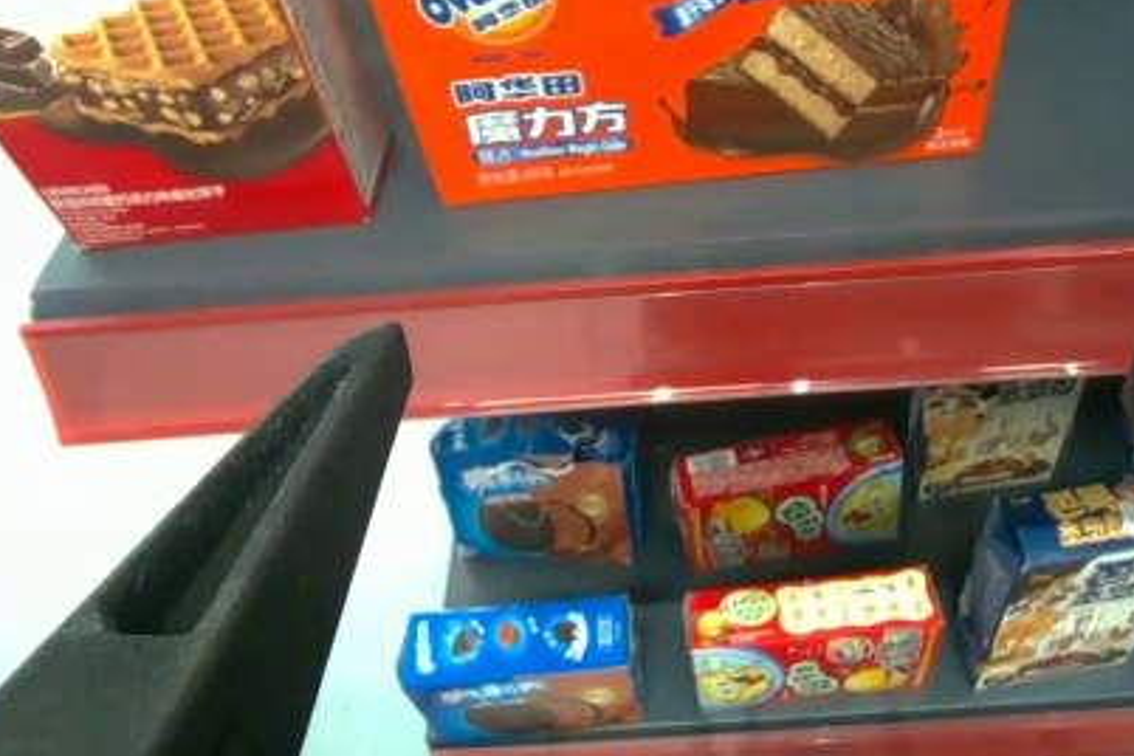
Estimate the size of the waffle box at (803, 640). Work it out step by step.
Actual span ~ 14.2 cm
Endpoints: (692, 652), (944, 625)
Span in pixels = sqrt((944 - 692)**2 + (652 - 625)**2) = 253 px
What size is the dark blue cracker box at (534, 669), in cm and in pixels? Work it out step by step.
Actual span ~ 12.8 cm
Endpoints: (402, 682), (632, 660)
Span in pixels = sqrt((632 - 402)**2 + (682 - 660)**2) = 231 px
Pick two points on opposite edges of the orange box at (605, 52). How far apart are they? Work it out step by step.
Actual span ~ 16.3 cm
Endpoints: (393, 52), (997, 52)
Span in pixels = 997 - 393 = 604 px
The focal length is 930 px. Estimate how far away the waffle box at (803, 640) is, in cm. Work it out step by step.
Distance = focal length * actual span / span in pixels = 930 * 14.2 / 253 = 52.2 cm
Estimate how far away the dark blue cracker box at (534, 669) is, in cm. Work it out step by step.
Distance = focal length * actual span / span in pixels = 930 * 12.8 / 231 = 51.5 cm
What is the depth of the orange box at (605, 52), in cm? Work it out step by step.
Distance = focal length * actual span / span in pixels = 930 * 16.3 / 604 = 25.1 cm
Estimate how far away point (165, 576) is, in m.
0.087
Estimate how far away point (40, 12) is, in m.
0.221
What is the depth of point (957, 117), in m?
0.270
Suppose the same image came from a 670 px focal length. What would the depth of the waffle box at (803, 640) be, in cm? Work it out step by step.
Distance = focal length * actual span / span in pixels = 670 * 14.2 / 253 = 37.6 cm
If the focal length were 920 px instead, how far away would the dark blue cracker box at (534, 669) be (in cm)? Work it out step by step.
Distance = focal length * actual span / span in pixels = 920 * 12.8 / 231 = 51.0 cm
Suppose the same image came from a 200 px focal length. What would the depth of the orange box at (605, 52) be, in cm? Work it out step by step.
Distance = focal length * actual span / span in pixels = 200 * 16.3 / 604 = 5.4 cm
